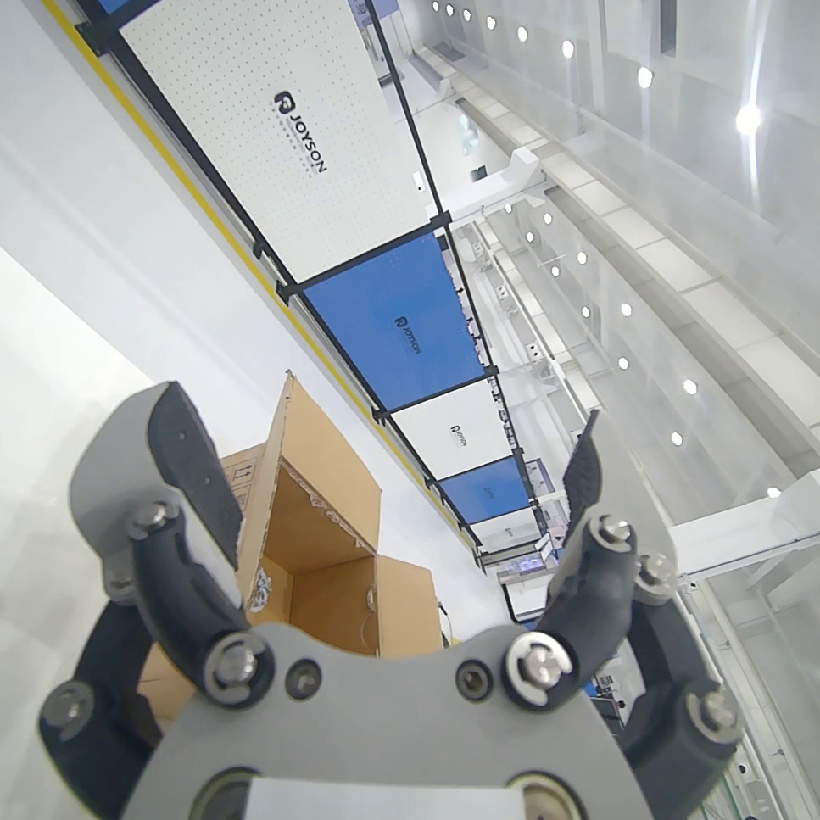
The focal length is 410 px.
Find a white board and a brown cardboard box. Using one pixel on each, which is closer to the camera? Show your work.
White board: at (264, 25), depth ≈ 168.0 cm
Brown cardboard box: at (306, 495), depth ≈ 52.3 cm
Compare the depths: 52.3 < 168.0
Closer to the camera: brown cardboard box
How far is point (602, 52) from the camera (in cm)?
520.5
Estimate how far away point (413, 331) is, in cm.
304.5
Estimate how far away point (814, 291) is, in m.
3.93
